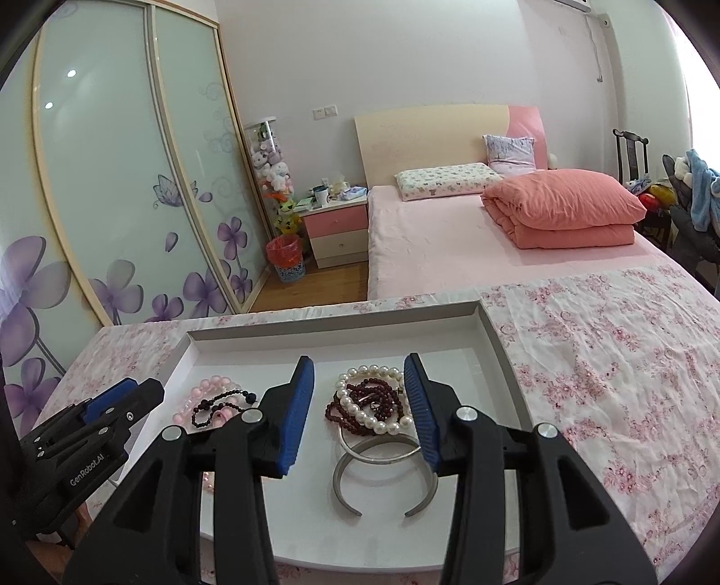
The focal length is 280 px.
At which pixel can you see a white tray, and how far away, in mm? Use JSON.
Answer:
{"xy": [252, 347], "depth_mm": 277}

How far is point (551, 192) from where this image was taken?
809 millimetres

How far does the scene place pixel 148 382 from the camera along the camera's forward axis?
5.28 inches

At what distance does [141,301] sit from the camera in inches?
35.70

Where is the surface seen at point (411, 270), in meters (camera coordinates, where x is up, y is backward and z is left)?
(0.075, -0.953, -0.183)

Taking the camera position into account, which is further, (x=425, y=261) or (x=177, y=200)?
(x=177, y=200)

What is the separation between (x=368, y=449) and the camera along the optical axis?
172 mm

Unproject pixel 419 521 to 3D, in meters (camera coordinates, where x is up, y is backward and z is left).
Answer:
(-0.138, -0.122, -0.036)

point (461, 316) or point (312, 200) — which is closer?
point (461, 316)

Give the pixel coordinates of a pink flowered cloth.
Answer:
(608, 360)

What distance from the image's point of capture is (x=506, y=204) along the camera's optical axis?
1.030 metres

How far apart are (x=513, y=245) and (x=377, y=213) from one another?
0.776 m

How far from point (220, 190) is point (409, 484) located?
185.4 centimetres

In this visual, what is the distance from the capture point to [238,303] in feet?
5.335

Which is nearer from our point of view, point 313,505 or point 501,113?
point 313,505

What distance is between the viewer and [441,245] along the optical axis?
1.060m

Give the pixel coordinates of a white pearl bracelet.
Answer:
[365, 414]

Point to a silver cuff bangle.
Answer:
(342,482)

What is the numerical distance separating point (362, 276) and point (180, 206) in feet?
3.951

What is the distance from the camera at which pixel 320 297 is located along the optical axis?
1.720 meters

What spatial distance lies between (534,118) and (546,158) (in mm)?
340
